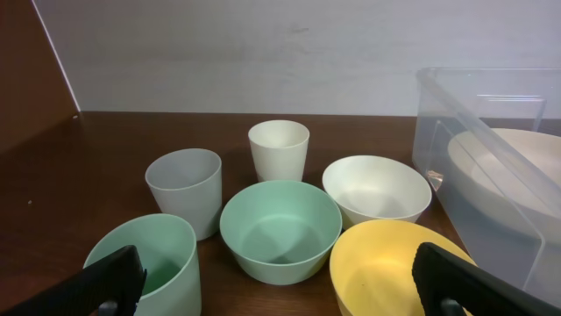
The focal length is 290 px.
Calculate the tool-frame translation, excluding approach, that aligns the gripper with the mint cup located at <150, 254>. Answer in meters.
left 0.113 m, down 0.110 m
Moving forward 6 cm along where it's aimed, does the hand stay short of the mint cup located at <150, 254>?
yes
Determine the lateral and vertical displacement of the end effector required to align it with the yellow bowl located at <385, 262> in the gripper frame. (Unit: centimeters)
right 10.3 cm, down 14.5 cm
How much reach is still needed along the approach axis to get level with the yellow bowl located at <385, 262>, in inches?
~5.4 in
